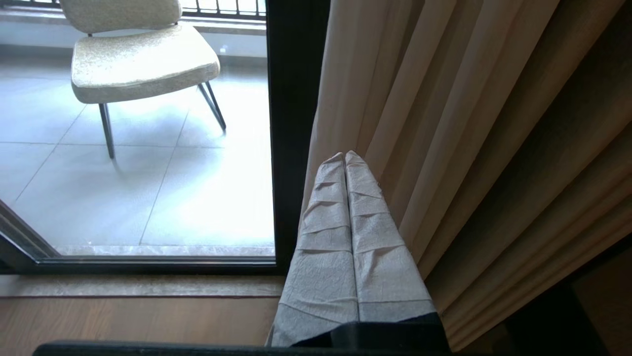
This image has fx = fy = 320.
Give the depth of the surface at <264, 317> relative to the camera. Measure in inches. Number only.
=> 45.4
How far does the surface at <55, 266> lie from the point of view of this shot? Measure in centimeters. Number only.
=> 116.9
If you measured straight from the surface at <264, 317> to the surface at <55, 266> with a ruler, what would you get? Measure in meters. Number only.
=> 0.804
